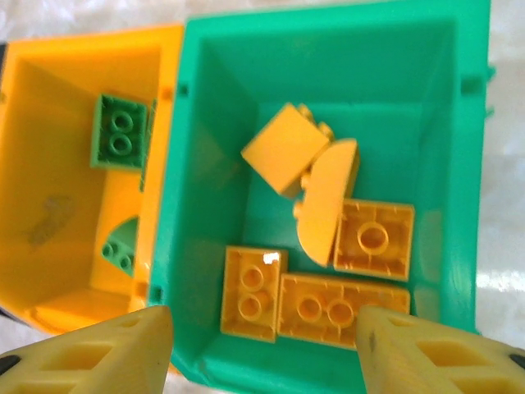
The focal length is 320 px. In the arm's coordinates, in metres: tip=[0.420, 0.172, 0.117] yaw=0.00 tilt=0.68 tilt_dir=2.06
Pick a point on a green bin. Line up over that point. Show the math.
Green bin: pixel (394, 73)
Where the gripper would land: (318, 288)
Gap right in the picture ≈ 0.043 m
Gap up in the picture ≈ 0.102 m
Picture right, in the arm's axes = (cos(yaw), sin(yaw)) = (cos(0.00), sin(0.00)) = (1.000, 0.000)
Picture up, in the arm's axes = (-sin(yaw), cos(yaw)) = (0.000, 1.000)
Move = gap right * picture right + gap up * picture up = 0.043 * (1.000, 0.000) + 0.102 * (0.000, 1.000) = (0.043, 0.102) m
Target = tip + move = (0.420, 0.172) + (0.043, 0.102) = (0.463, 0.274) m
Distance to move = sqrt(0.043^2 + 0.102^2) = 0.111 m
Lined up before the move (within 0.02 m)? 0.111 >= 0.02, so no
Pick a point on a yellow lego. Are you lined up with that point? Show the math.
Yellow lego: pixel (252, 270)
Where the gripper would land: (318, 288)
Gap right in the picture ≈ -0.036 m
Gap up in the picture ≈ 0.008 m
Picture right, in the arm's axes = (cos(yaw), sin(yaw)) = (cos(0.00), sin(0.00)) = (1.000, 0.000)
Picture up, in the arm's axes = (-sin(yaw), cos(yaw)) = (0.000, 1.000)
Move = gap right * picture right + gap up * picture up = -0.036 * (1.000, 0.000) + 0.008 * (0.000, 1.000) = (-0.036, 0.008) m
Target = tip + move = (0.420, 0.172) + (-0.036, 0.008) = (0.384, 0.180) m
Distance to move = sqrt((-0.036)^2 + 0.008^2) = 0.037 m
Lined up (within 0.02 m)? 0.037 >= 0.02, so no
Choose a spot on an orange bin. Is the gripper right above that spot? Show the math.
Orange bin: pixel (62, 205)
Where the gripper would land: (318, 288)
Gap right in the picture ≈ -0.169 m
Gap up in the picture ≈ 0.049 m
Picture right, in the arm's axes = (cos(yaw), sin(yaw)) = (cos(0.00), sin(0.00)) = (1.000, 0.000)
Picture up, in the arm's axes = (-sin(yaw), cos(yaw)) = (0.000, 1.000)
Move = gap right * picture right + gap up * picture up = -0.169 * (1.000, 0.000) + 0.049 * (0.000, 1.000) = (-0.169, 0.049) m
Target = tip + move = (0.420, 0.172) + (-0.169, 0.049) = (0.251, 0.221) m
Distance to move = sqrt((-0.169)^2 + 0.049^2) = 0.176 m
Lined up (within 0.02 m)? 0.176 >= 0.02, so no
